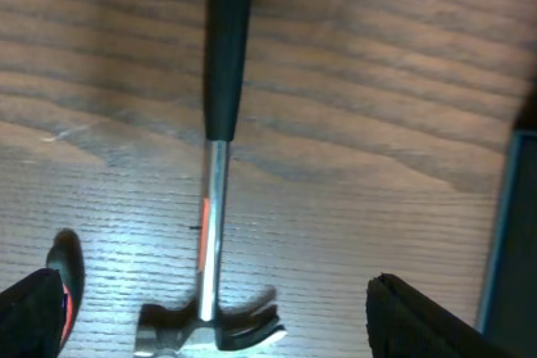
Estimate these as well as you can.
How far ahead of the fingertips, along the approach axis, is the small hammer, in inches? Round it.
2 in
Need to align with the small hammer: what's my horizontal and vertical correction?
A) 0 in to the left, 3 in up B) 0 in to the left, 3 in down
B
